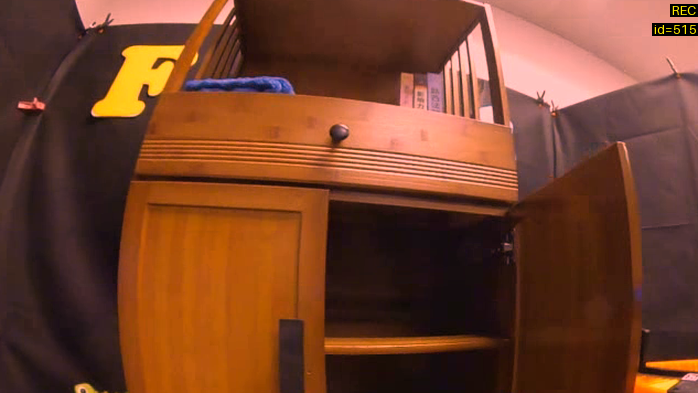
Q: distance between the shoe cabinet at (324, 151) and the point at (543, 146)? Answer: Somewhere around 106.7 cm.
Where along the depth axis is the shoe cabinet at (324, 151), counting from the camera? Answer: Looks like 48.4 cm.
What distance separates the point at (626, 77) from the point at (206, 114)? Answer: Close to 294.8 cm.
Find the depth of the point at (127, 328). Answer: That's 37.1 cm.
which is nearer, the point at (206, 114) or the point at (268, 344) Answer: The point at (268, 344) is in front.
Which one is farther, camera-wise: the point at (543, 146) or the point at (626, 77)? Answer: The point at (626, 77) is deeper.
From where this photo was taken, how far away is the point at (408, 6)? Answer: I'd estimate 71.7 cm.
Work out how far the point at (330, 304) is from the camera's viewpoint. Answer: Maybe 75.8 cm.
